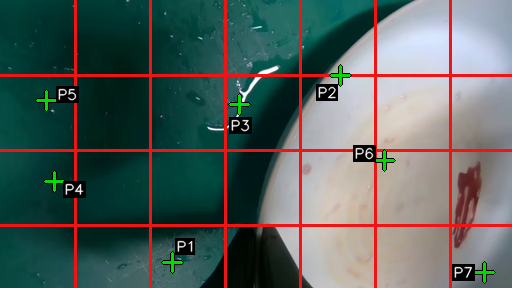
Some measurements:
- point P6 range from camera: 12 centimetres
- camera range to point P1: 10 centimetres
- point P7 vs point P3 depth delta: 7 centimetres
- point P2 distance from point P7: 16 centimetres
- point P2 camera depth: 10 centimetres
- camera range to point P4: 8 centimetres
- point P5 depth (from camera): 8 centimetres
